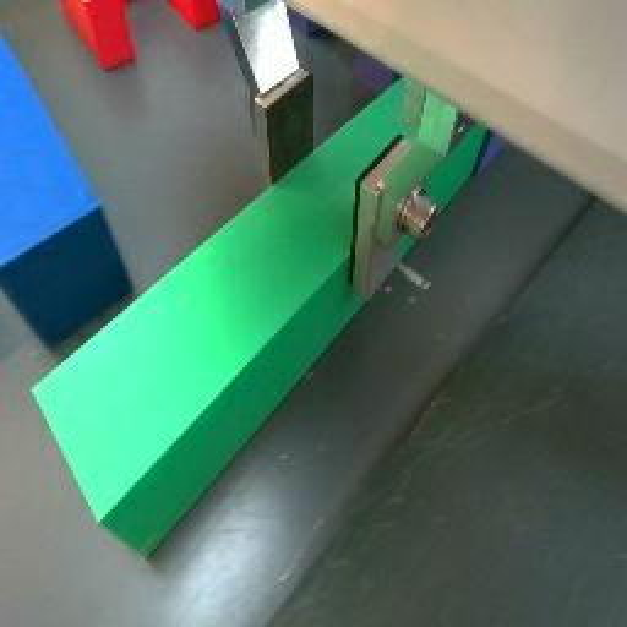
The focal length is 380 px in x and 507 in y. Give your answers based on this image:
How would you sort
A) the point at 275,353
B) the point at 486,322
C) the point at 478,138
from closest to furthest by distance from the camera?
1. the point at 275,353
2. the point at 486,322
3. the point at 478,138

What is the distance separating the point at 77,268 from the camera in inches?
5.52

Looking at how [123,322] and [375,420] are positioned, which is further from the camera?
[375,420]

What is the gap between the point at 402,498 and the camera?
0.115m

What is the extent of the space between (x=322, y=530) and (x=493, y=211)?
148 millimetres

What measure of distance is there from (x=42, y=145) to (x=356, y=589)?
16.0 cm

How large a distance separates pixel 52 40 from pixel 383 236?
24.7cm

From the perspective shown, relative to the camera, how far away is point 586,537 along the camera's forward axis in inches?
3.30

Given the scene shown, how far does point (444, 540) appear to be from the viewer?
0.099 m

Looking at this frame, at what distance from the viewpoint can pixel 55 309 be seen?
14.2 cm

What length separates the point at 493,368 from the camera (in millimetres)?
136

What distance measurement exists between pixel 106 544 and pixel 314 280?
3.71 inches

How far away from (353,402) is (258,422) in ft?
0.123

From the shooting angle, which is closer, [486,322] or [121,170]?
[486,322]

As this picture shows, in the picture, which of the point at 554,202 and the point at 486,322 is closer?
the point at 486,322

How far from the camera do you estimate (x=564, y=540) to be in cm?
8.6

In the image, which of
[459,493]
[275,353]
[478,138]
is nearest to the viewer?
[459,493]

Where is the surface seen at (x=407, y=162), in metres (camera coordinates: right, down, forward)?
(0.032, -0.035, 0.120)

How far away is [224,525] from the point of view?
12.7 centimetres

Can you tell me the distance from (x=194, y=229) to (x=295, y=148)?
0.056 metres

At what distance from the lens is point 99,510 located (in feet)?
0.325

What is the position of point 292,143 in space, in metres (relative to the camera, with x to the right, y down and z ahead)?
(-0.006, -0.053, 0.159)

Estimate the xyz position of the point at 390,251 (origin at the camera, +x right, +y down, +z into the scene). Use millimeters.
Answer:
(31, -17, 139)
